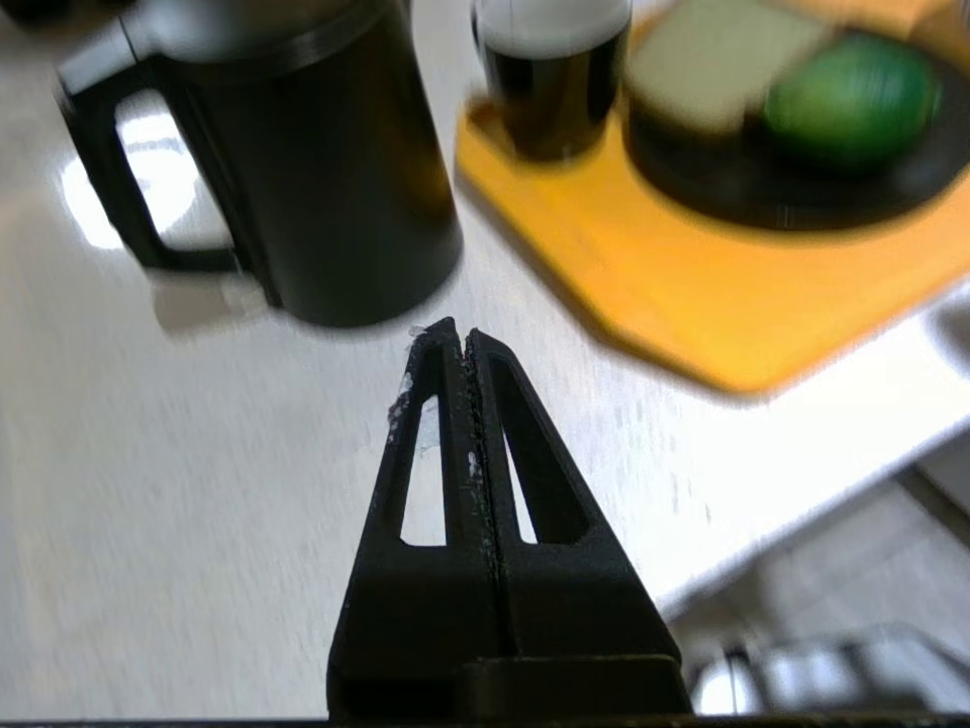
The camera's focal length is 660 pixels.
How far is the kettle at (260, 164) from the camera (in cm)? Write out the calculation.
True size ≈ 18.9 cm
Edge pixels: (82, 164), (444, 164)
Size in pixels = 444 − 82 = 362 px
Distance from the camera = focal length × true size / size in pixels = 660 × 18.9 / 362 = 34.5 cm
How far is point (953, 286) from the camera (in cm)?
36.1
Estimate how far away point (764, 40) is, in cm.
45.4
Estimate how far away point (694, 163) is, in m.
0.43
